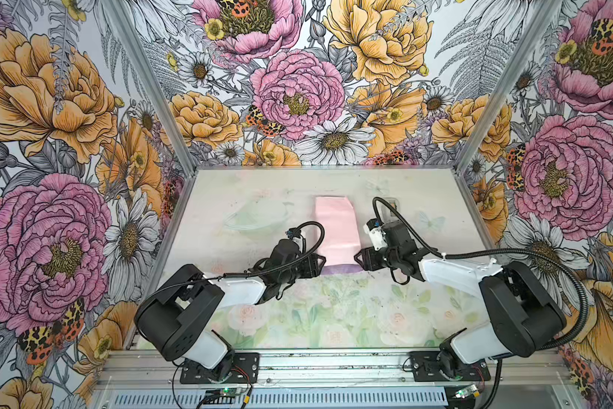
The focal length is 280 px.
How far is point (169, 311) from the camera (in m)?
0.462
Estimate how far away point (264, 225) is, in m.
1.060
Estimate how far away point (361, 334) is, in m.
0.809
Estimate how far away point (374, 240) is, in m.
0.841
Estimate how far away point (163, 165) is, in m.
1.073
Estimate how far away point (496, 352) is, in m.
0.534
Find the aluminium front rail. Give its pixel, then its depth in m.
(307, 371), 0.765 m
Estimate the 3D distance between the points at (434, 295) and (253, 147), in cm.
88.0
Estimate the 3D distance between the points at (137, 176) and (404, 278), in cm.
92.4
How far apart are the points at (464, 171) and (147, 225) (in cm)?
129.7
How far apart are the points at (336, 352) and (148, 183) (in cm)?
81.3
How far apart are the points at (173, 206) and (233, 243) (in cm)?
33.8
